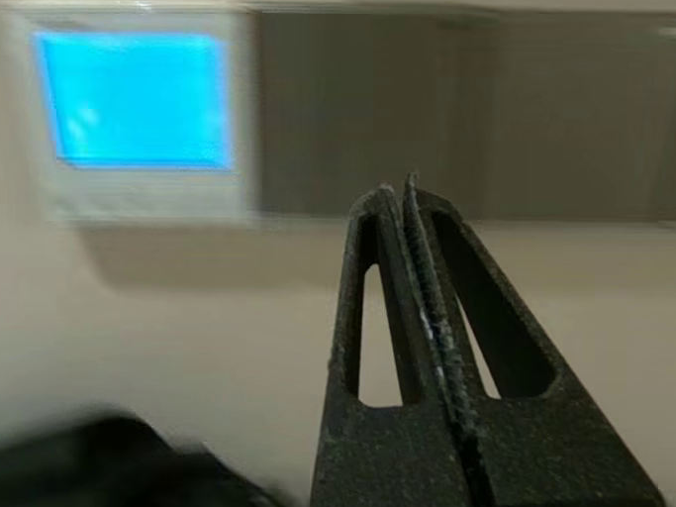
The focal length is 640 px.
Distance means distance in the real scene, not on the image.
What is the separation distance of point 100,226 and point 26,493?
125 mm

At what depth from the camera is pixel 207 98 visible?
0.771 ft

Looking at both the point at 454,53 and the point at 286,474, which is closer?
the point at 454,53

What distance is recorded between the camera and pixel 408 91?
0.236 meters

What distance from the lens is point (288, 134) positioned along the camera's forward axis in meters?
0.242

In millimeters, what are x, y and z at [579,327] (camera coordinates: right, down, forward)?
(110, 34, 294)

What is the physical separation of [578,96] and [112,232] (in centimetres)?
20.0

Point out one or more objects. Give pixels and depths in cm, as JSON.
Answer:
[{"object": "button strip", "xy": [143, 195], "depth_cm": 25.0}]

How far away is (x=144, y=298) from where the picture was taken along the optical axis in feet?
0.964

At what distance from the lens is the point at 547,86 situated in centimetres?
23.7

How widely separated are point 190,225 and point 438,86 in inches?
4.73

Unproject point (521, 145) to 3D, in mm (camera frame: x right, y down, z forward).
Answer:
(70, -41, 245)

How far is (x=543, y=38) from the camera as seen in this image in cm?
23.2

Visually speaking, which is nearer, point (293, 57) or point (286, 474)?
point (293, 57)

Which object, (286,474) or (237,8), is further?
(286,474)

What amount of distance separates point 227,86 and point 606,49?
0.139 metres

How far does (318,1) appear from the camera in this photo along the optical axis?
23.5 centimetres

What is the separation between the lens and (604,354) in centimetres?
30.3
